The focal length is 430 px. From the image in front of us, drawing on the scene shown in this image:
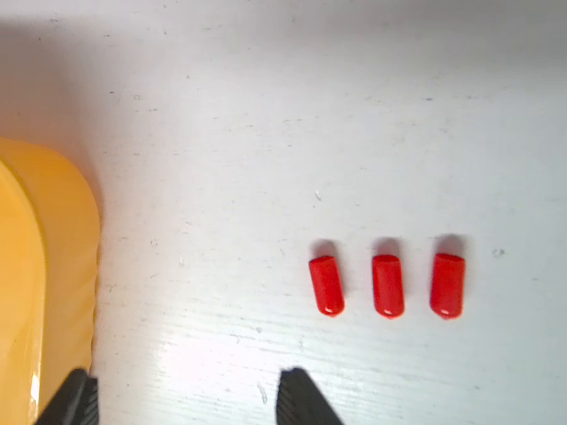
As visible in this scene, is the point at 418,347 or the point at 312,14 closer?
the point at 312,14

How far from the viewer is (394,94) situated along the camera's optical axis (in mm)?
191

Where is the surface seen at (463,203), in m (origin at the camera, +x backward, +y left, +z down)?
(-0.198, -0.070, -0.006)

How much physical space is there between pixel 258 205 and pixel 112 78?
9.5 cm

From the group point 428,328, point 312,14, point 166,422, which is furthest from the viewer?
point 166,422

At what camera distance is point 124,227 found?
0.706ft

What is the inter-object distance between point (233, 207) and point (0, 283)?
148mm

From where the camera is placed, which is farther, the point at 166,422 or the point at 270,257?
the point at 166,422

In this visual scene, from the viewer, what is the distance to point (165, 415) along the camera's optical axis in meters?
0.234

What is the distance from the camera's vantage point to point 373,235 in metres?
0.204

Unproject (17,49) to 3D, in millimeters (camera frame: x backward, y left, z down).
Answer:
(-200, 145, -83)

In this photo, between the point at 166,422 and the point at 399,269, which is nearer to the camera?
the point at 399,269

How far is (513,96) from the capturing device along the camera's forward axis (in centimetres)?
18.8

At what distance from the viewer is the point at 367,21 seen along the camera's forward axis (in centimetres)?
18.6

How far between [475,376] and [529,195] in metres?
0.073

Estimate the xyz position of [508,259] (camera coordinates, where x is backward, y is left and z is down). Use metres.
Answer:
(-0.201, -0.086, 0.015)

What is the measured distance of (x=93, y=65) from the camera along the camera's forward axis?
19.9 centimetres

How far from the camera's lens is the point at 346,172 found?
0.655 ft

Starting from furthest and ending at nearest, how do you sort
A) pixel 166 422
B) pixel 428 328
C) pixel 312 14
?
1. pixel 166 422
2. pixel 428 328
3. pixel 312 14

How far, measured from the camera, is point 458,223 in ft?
0.656

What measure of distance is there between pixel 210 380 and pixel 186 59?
5.93 inches

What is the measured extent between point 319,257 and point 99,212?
11.3 centimetres

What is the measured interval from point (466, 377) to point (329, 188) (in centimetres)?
9.1
